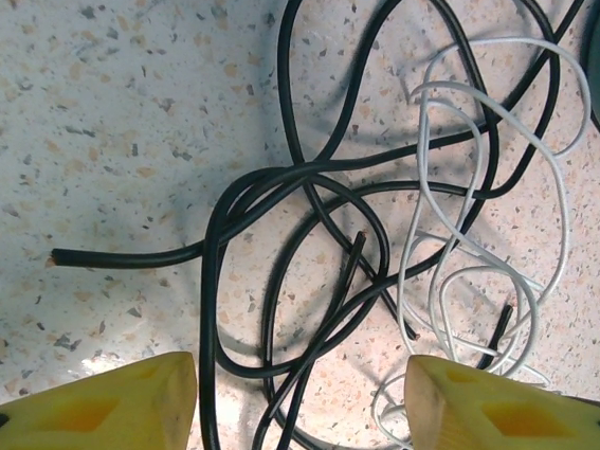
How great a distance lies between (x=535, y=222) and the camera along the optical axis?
184mm

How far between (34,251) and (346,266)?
9.0 cm

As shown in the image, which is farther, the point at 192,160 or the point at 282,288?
the point at 282,288

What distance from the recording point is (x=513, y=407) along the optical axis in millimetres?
70

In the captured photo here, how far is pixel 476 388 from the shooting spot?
73 millimetres

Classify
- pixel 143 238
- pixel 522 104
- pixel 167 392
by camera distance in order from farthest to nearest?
pixel 522 104 > pixel 143 238 > pixel 167 392

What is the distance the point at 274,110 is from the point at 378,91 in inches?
1.45

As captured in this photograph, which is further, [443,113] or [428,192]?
[443,113]

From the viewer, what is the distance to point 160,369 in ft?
0.262

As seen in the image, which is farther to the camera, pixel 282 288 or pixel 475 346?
pixel 475 346

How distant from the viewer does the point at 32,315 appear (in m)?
0.099

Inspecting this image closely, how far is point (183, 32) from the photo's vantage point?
4.00 inches

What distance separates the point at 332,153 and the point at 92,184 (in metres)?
0.064

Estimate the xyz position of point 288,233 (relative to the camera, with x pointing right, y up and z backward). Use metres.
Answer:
(-0.004, -0.003, -0.127)

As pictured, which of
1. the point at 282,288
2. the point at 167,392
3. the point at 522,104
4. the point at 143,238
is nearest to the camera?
the point at 167,392

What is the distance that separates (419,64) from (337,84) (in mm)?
33

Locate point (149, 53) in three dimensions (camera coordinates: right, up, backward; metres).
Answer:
(-0.037, 0.042, -0.099)

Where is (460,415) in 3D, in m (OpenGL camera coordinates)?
(0.025, -0.030, -0.065)

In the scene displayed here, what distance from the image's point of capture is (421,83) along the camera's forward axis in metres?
0.139

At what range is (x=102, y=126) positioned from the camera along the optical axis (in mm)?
97

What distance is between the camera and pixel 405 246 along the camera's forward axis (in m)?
0.133

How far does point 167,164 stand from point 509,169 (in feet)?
0.443

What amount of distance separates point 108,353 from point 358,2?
12.2cm
